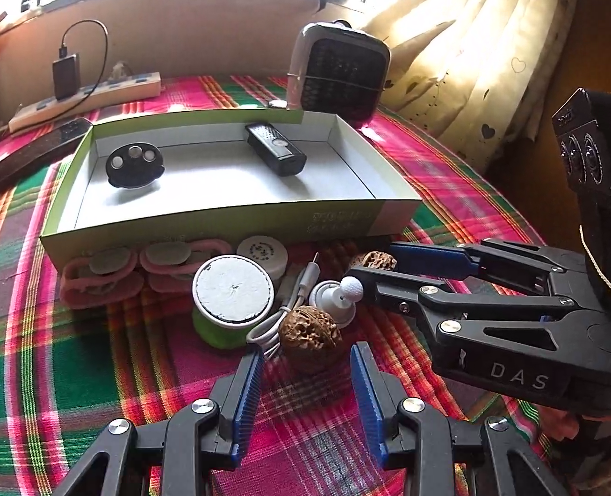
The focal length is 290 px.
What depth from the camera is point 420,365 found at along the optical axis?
14.2 cm

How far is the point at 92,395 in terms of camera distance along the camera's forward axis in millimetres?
91

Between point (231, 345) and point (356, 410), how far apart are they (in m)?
0.07

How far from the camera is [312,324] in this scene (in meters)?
0.12

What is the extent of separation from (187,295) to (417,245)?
0.13m

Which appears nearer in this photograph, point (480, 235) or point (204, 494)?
point (204, 494)

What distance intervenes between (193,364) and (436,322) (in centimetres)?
10.5

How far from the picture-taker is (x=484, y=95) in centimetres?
65.2

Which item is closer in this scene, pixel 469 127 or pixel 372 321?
pixel 372 321

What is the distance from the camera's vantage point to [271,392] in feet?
0.38

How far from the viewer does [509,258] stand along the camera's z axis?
131 mm

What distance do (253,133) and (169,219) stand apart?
0.455ft

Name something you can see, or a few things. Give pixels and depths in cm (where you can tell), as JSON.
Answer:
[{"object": "white-topped green cylinder", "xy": [232, 297], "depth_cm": 11.1}, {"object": "long black remote", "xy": [32, 156]}, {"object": "small white jar", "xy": [262, 253], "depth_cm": 14.8}, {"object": "shallow green box", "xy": [231, 222], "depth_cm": 14.6}, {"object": "black round fob", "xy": [135, 166], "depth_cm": 18.2}]

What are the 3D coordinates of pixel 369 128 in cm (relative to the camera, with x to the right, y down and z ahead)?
(9.2, -17.6, 38.7)

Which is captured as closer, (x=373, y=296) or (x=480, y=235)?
(x=373, y=296)

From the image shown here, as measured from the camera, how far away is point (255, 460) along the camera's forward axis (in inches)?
3.66

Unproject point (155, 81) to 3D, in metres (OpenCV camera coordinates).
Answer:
(-0.214, -0.248, 0.326)

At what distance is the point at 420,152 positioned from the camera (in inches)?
14.89
